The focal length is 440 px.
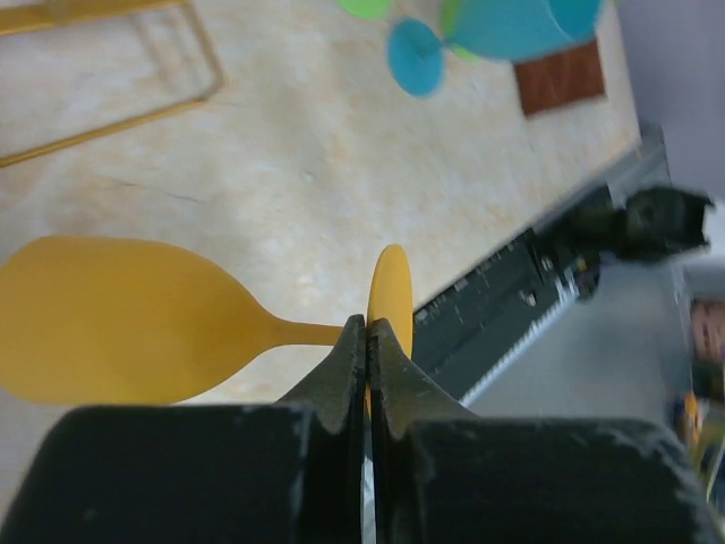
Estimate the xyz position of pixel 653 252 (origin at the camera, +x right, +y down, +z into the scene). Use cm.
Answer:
(31.6, -2.3, 48.6)

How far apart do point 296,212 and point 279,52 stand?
130 mm

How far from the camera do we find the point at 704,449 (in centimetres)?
106.4

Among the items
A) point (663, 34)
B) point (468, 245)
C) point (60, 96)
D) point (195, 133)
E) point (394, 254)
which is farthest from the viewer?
point (663, 34)

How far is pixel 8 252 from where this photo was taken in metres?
0.267

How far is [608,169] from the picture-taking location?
654mm

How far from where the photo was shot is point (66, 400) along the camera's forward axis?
0.577ft

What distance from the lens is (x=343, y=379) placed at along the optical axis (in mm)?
93

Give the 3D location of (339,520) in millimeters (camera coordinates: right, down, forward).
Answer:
(-4, 34, 61)

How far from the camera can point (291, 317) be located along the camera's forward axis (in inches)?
14.75

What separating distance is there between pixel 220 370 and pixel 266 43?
28.2 centimetres

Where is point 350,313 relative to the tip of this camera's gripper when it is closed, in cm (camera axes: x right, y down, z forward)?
(-1.7, 1.8, 25.9)

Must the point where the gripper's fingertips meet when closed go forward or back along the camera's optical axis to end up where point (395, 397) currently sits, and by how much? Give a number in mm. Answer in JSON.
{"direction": "back", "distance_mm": 66}

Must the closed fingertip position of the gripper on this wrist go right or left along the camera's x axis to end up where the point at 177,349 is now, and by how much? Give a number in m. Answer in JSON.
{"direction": "left", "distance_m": 0.076}

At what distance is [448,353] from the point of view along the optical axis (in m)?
0.475

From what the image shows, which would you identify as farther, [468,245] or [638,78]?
[638,78]

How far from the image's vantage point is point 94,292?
0.172 m

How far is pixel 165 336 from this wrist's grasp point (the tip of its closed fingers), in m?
0.083

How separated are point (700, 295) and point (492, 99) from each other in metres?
0.600

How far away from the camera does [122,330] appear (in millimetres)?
170

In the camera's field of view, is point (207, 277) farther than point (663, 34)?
No

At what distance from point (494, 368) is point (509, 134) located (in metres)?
0.278

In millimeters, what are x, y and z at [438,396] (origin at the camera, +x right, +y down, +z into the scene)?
(14, 24, 85)

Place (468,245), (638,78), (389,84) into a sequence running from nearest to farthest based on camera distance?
(389,84)
(468,245)
(638,78)

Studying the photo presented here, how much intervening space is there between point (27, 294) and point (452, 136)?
15.86 inches

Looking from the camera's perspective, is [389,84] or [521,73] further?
[521,73]

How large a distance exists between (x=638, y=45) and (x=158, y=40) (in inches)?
28.39
